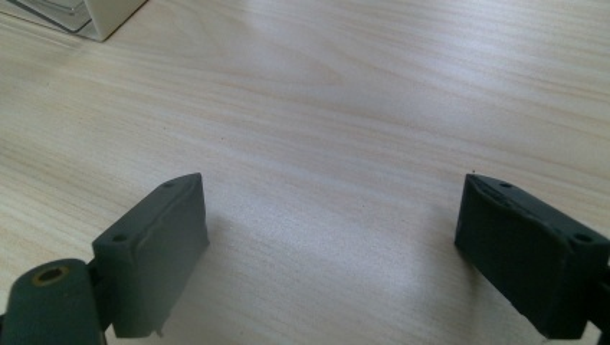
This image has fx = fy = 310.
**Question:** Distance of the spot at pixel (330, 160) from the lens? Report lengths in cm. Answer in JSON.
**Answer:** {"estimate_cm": 15.0}

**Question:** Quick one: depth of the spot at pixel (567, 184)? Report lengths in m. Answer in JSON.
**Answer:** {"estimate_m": 0.142}

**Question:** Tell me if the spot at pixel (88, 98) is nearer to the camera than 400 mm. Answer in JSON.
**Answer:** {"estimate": true}

